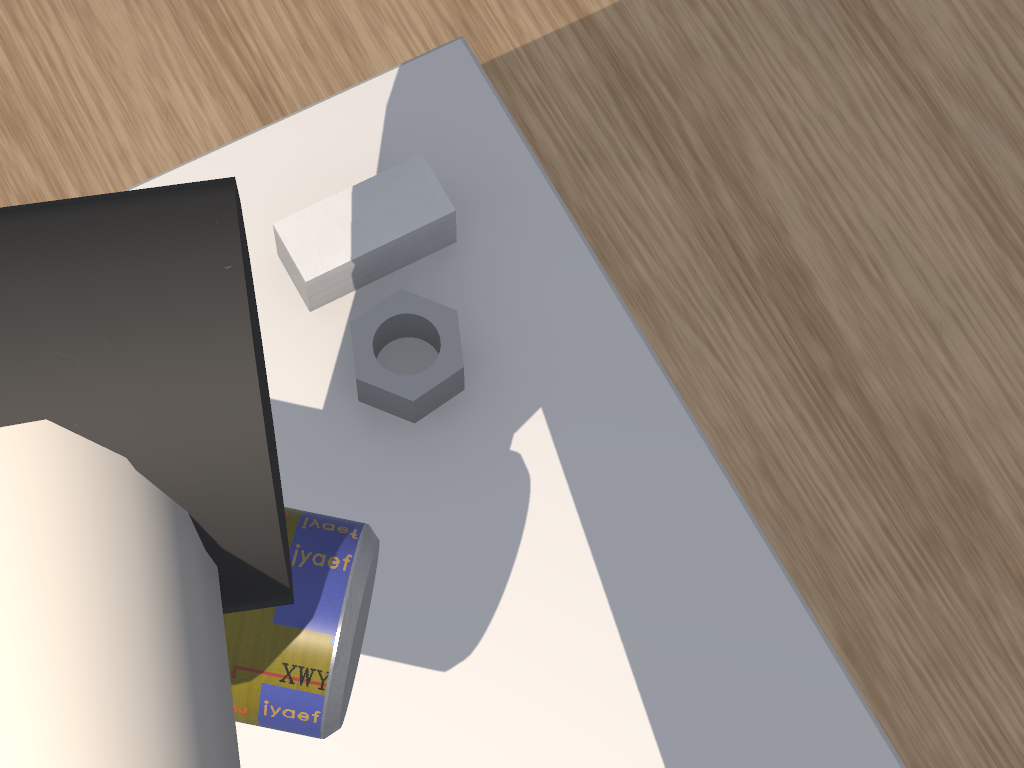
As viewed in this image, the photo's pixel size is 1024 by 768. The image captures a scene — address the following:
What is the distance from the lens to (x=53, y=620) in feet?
1.709

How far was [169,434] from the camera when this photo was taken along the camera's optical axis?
55.3 cm

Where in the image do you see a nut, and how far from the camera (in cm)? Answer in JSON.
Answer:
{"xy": [404, 323], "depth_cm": 103.3}

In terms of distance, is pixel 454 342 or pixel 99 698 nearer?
pixel 99 698

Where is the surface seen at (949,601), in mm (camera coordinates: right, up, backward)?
(276, -137, -1812)

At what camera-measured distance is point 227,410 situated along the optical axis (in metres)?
0.553

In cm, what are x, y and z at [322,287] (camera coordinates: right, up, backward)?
(-6.8, 3.5, -103.5)

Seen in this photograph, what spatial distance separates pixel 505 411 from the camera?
1.032 m

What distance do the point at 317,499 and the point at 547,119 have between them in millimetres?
962

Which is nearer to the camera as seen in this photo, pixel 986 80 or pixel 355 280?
pixel 355 280

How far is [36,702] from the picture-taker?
51.0cm

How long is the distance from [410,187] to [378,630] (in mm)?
162

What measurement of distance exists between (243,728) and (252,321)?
43.4cm

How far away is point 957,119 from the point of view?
1951 mm

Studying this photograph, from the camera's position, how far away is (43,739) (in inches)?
19.88

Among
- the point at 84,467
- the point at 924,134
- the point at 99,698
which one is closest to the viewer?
the point at 99,698

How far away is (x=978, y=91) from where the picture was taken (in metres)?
1.960

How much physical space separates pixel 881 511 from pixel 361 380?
2.871ft
